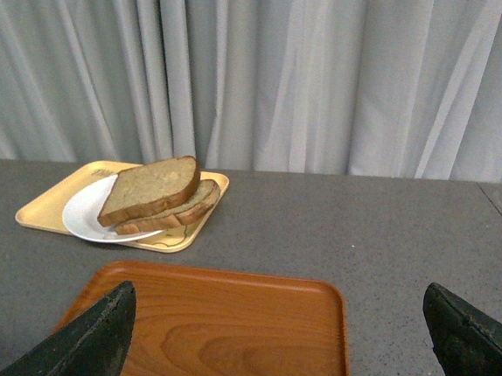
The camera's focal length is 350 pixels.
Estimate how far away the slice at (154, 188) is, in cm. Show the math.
Actual size ~ 14.0 cm
Edge pixels: (106, 200), (199, 177)
Size in the image = sqrt((199 - 106)**2 + (200 - 177)**2) = 96 px
Depth = focal length * actual size / size in the image = 350 * 14.0 / 96 = 51.0 cm
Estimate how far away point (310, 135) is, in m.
0.644
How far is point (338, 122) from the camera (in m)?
0.636
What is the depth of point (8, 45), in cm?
62.3
